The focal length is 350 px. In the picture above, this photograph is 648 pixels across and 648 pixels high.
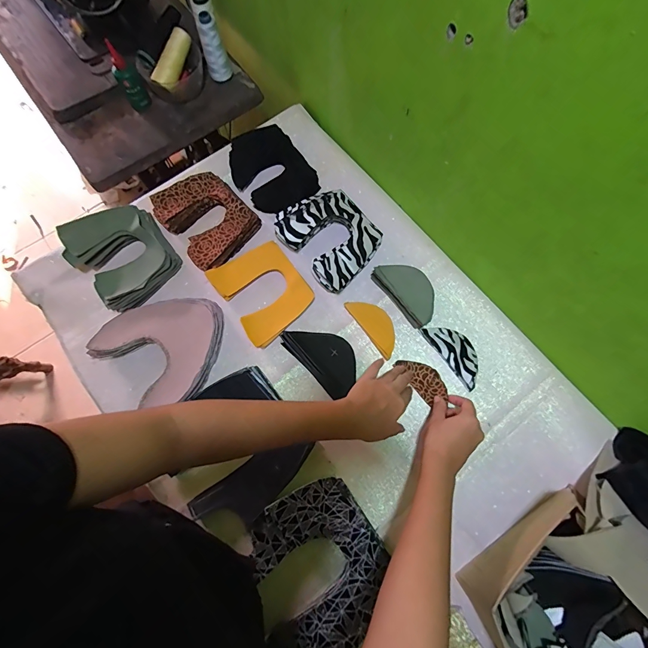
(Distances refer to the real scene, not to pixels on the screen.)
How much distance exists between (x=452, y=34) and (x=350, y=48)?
0.647 ft

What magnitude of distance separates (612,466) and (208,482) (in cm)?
57.8

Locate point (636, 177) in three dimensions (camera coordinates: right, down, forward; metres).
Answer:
(0.282, -0.132, 0.318)

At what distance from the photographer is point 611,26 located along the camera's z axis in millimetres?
271

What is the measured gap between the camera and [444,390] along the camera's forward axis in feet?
1.78

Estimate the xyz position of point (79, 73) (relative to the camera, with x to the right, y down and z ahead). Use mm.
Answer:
(-508, -520, 734)

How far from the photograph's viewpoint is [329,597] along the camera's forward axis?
1.478 feet

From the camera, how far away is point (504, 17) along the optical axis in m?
0.33

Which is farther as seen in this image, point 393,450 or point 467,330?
point 467,330

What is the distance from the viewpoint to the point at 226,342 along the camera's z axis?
0.57 m

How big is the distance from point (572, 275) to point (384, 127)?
1.160 feet

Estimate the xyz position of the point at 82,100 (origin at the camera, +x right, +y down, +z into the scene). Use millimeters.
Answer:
(-493, -458, 721)

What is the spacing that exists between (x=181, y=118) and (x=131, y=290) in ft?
1.32

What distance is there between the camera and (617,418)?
516 mm

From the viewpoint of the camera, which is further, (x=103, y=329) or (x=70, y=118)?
(x=70, y=118)

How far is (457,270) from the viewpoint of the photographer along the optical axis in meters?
0.62

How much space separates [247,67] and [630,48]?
2.479ft

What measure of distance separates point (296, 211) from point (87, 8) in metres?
0.55

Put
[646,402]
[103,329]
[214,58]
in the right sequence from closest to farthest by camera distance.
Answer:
[646,402] → [103,329] → [214,58]

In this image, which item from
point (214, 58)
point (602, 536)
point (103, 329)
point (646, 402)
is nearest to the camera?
point (602, 536)

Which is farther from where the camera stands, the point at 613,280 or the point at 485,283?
the point at 485,283

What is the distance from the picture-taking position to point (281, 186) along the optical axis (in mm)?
646

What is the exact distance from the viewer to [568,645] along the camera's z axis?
42.8 cm
